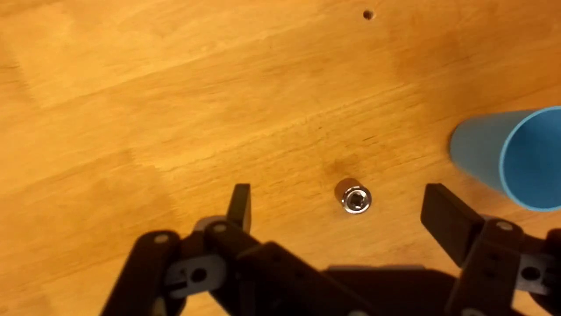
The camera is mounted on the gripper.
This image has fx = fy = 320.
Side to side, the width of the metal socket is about 1.0 in.
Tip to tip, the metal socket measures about 1.4 in.
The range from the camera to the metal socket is 10.8 in.
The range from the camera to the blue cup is 8.7 in.
